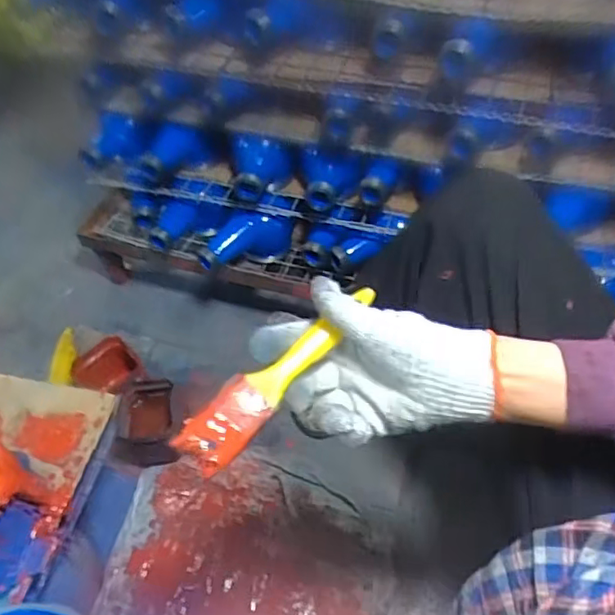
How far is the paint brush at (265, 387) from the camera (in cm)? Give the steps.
Edges: (192, 457), (328, 322)
Actual size parallel to the image plane: about 13.6 cm
Size in pixels = sqrt((328 - 192)^2 + (457 - 322)^2) = 192 px
Focal length: about 590 px
Distance = focal length * actual size / size in pixels = 590 * 13.6 / 192 = 41.8 cm
